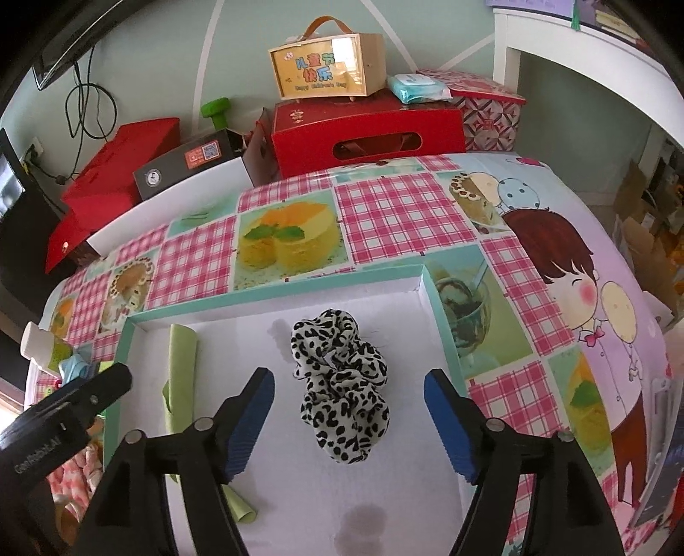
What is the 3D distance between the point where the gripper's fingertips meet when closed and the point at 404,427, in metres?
0.06

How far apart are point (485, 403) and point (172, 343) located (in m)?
0.24

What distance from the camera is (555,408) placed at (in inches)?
5.26

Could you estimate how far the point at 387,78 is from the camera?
37.6 cm

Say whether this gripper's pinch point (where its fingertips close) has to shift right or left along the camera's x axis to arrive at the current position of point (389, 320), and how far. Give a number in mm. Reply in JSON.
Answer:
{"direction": "right", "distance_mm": 30}

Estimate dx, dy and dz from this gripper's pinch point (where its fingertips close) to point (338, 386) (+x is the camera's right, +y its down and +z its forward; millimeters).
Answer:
(-6, 10, 9)

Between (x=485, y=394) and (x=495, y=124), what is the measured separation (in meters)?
0.54

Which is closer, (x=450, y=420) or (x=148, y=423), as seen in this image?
(x=450, y=420)

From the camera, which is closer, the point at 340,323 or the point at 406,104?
the point at 340,323

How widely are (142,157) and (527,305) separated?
0.62 metres

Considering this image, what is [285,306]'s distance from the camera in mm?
204

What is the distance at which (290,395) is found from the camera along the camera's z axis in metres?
0.17

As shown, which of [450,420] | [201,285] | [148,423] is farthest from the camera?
[201,285]

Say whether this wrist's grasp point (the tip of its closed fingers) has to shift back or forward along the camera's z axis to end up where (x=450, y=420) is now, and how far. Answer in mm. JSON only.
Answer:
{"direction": "back", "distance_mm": 50}

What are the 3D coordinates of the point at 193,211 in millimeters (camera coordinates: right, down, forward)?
(-217, -128, 311)

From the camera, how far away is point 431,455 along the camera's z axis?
13.8 centimetres

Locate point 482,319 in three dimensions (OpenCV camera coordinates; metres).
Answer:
(0.104, 0.014, 0.183)

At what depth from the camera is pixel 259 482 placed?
13.9 cm

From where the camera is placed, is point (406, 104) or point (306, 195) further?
point (406, 104)

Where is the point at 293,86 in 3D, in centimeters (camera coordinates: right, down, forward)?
(-10.6, -42.4, 38.2)

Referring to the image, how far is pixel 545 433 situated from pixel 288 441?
180 millimetres

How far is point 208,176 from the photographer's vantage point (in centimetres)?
32.3

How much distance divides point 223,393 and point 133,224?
39.1 centimetres

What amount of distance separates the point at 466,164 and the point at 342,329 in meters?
0.29

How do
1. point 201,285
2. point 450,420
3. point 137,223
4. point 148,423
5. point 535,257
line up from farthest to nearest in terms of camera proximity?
point 137,223, point 201,285, point 535,257, point 148,423, point 450,420

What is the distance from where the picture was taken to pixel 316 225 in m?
0.26

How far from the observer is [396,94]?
35.8 cm
